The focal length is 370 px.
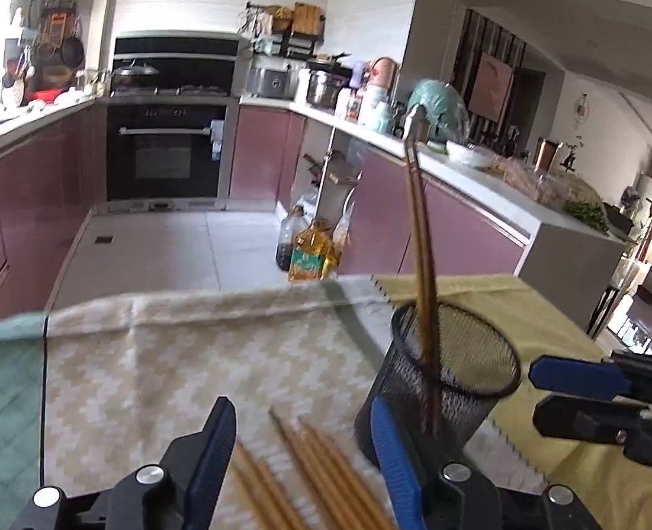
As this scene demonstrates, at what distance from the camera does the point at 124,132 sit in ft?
6.103

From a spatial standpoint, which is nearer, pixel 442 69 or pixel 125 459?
pixel 125 459

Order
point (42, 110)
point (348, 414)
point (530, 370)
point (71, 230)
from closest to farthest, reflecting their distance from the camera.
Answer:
1. point (530, 370)
2. point (348, 414)
3. point (42, 110)
4. point (71, 230)

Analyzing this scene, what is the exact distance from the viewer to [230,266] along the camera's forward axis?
1814 mm

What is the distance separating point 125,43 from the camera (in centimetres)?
190.0

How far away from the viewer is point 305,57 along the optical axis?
249.7 centimetres

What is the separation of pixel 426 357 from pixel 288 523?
5.13 inches

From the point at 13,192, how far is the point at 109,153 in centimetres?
123.8

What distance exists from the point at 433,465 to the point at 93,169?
2410mm

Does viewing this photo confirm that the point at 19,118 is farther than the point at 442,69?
No

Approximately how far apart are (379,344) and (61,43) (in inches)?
109.29

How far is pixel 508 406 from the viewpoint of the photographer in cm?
29.5

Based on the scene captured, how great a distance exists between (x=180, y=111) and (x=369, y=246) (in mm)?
1464

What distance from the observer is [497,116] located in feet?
11.172

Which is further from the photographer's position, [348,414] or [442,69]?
[442,69]

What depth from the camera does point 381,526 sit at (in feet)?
0.582

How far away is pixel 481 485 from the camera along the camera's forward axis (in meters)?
0.065

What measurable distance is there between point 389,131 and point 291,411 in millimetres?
1394

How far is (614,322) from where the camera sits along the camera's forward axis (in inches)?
128.51

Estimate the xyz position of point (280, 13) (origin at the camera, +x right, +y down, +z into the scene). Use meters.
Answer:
(-0.296, -1.885, 2.233)

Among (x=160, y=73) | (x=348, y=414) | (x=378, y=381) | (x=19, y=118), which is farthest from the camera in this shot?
(x=160, y=73)

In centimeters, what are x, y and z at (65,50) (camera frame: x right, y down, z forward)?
(-172.0, -156.8, 170.0)

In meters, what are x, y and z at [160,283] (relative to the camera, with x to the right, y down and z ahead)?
(-0.759, 0.071, 1.555)
